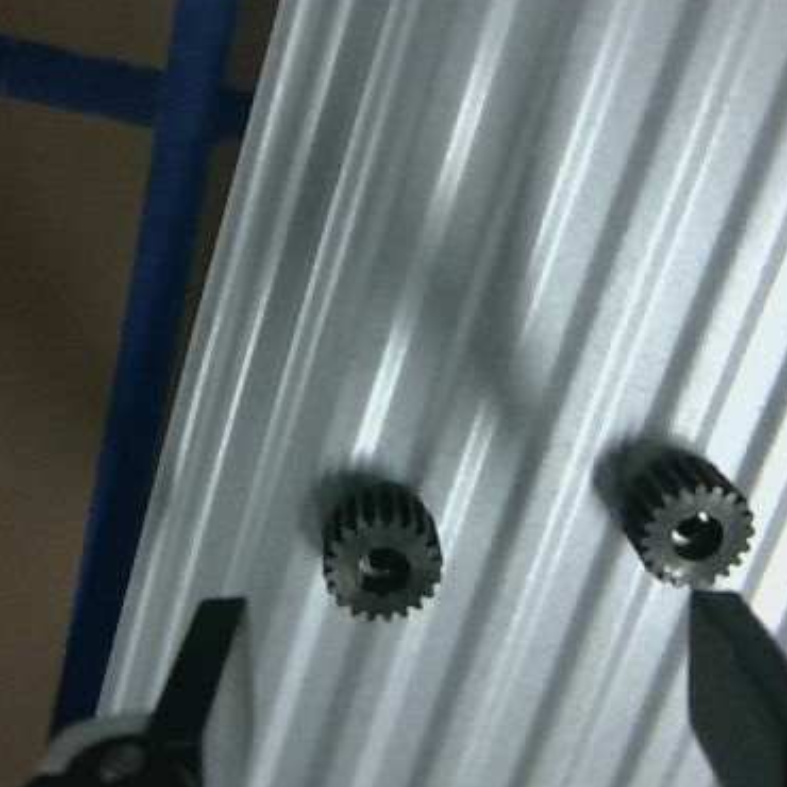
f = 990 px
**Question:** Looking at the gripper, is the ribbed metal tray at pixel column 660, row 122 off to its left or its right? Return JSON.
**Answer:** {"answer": "right"}

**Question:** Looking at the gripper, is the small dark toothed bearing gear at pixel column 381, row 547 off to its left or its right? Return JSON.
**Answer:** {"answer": "left"}

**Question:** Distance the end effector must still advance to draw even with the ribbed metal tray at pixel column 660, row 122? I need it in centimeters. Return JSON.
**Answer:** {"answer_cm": 2.1}

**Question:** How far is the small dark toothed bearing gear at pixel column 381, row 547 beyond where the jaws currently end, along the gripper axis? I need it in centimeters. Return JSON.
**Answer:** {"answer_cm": 1.9}

